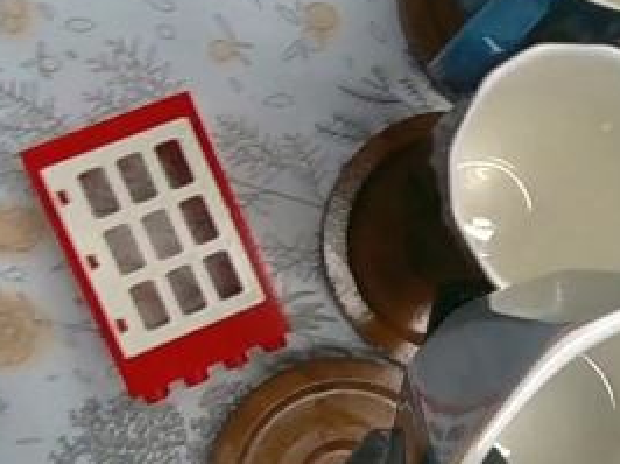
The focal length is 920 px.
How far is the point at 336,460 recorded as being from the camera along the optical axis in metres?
0.368

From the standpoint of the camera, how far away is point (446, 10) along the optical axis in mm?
386

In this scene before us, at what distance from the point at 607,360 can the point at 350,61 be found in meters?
0.222

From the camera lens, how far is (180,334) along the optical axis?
13.41 inches

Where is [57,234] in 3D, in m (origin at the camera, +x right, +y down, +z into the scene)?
(-0.088, 0.002, 0.339)

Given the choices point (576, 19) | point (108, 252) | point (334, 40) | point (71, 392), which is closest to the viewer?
point (576, 19)

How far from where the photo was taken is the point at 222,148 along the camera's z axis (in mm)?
381

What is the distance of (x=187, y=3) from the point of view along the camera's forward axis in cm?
38.5

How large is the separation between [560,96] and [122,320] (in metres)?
0.171

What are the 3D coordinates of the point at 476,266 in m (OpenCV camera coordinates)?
(0.051, 0.010, 0.276)

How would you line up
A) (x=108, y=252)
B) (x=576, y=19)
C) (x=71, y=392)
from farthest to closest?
(x=71, y=392)
(x=108, y=252)
(x=576, y=19)

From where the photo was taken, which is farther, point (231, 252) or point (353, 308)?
point (353, 308)

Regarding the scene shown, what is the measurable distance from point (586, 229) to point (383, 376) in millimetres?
104

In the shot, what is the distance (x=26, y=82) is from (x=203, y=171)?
8.1 cm

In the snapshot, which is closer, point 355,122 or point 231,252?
point 231,252

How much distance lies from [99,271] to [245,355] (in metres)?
0.061

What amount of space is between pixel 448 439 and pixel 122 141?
24.2 cm

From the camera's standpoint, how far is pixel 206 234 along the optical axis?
1.132 feet

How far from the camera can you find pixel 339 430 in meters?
0.368

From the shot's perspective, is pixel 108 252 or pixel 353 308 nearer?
pixel 108 252

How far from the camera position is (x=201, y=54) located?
0.383m

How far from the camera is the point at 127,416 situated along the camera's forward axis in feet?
1.207

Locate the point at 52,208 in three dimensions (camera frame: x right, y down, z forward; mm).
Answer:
(-89, -7, 340)
